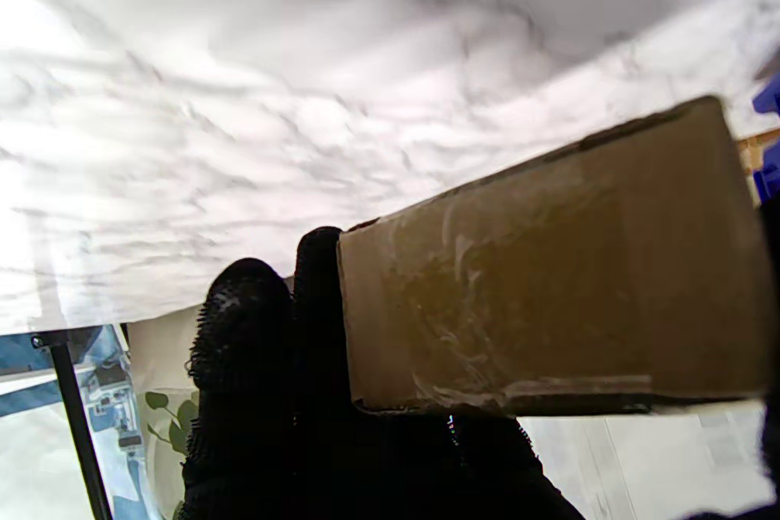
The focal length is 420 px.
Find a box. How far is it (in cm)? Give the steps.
Pixel: (556, 270)
Opposite edges: (344, 300), (764, 243)
Span in the image = √((764 − 344)² + (300 − 243)²) = 424 px
Real span ≈ 7.5 cm
Depth = focal length × real span ÷ span in the image = 420 × 7.5 ÷ 424 = 7.4 cm
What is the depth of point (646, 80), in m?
0.228
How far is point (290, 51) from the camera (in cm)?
13.5
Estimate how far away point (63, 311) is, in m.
0.421
